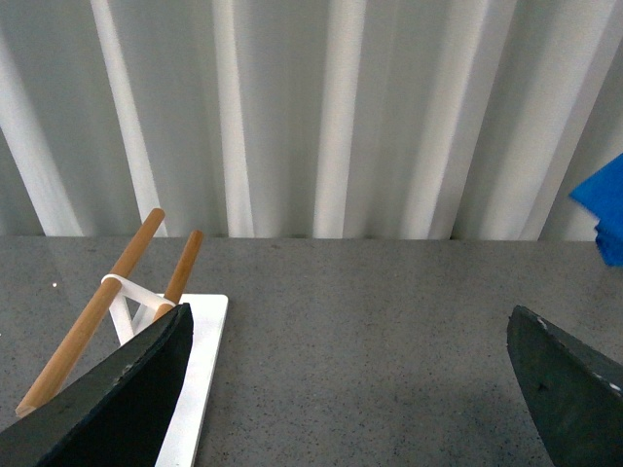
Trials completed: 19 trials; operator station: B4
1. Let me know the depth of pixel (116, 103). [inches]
20.6 inches
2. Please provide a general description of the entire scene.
A dark grey, speckled surface stretches before a pale, pleated curtain, with two dark gripper jaws visible at the lower left and right. On the left, a white stand with two brown wooden rods is seen alongside a flat white base. Part of a bright blue object enters the view at the right edge.
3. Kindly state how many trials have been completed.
A total of 19 trials have been completed.
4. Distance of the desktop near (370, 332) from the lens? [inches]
18.8 inches
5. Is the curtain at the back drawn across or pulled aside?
Drawn across
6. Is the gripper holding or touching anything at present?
The gripper does not appear to be holding anything, as its two dark jaws are spread apart with nothing between them.
